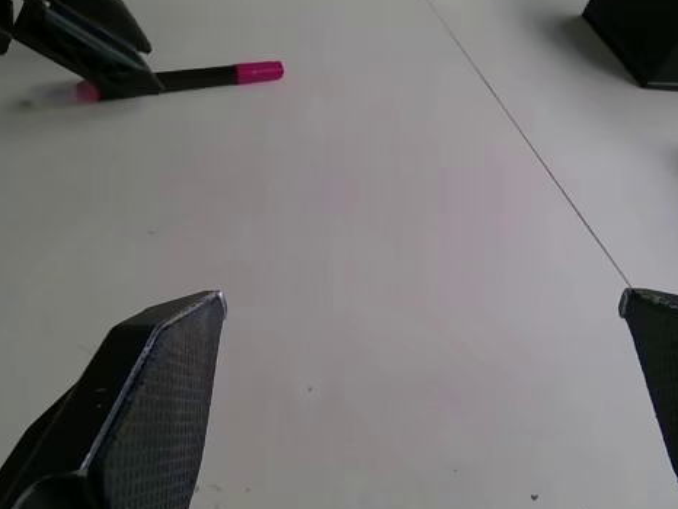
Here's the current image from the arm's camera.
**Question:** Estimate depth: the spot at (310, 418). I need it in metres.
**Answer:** about 0.225 m

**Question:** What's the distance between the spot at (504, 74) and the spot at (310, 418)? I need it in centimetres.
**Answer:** about 33.1 cm

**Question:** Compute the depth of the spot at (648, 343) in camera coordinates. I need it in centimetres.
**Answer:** about 9.4 cm

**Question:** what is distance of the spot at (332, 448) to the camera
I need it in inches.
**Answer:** about 8.6 in

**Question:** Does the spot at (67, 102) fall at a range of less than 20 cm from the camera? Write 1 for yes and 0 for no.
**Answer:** 0

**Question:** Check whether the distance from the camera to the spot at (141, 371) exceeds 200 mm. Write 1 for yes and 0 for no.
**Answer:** 0

